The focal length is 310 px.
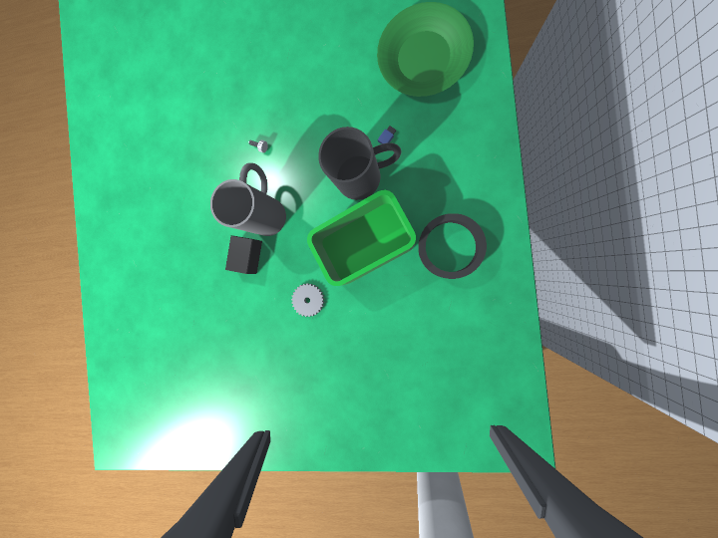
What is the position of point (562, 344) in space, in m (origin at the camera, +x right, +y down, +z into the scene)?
(0.655, 0.242, 0.987)

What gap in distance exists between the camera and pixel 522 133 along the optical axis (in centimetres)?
114.0

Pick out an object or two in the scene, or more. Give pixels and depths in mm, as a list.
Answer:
- mug (352,159): 495 mm
- plug (387,135): 481 mm
- bin (361,238): 493 mm
- bolt (259,145): 505 mm
- block (243,255): 493 mm
- gear (302,303): 504 mm

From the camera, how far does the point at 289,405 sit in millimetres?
514

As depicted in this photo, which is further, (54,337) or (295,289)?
(54,337)

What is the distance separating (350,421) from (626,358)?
0.648 metres

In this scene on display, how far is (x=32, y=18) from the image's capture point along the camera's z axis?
1.559 meters

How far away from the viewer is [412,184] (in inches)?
19.04

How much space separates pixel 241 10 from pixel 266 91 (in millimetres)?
152

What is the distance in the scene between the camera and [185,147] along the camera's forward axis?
1.798 feet

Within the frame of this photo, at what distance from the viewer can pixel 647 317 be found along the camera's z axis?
618mm

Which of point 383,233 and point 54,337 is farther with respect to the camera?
point 54,337

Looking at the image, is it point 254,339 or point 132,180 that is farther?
point 132,180

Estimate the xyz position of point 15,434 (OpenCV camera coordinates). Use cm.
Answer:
(-174.4, 84.3, 156.0)

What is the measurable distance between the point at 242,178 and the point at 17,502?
7.650 ft

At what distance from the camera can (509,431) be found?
0.111 m

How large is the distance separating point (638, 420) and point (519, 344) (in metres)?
1.105

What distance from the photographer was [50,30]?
154.1 cm
